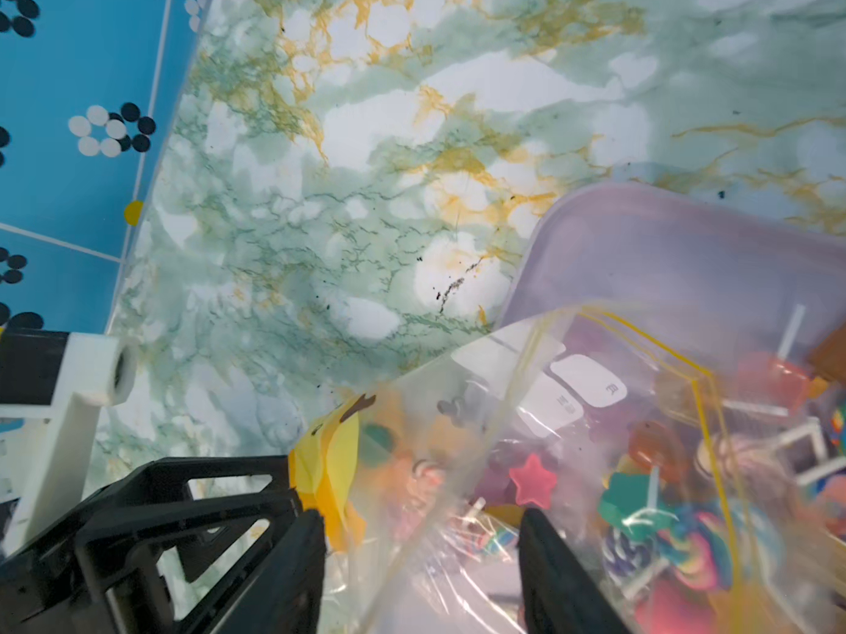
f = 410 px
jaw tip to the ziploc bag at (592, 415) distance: 12 centimeters
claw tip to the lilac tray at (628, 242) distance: 15 centimeters
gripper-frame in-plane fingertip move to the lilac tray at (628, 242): right by 10 centimeters, up by 3 centimeters
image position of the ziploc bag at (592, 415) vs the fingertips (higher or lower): higher
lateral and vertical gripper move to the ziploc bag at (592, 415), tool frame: right by 8 centimeters, down by 4 centimeters
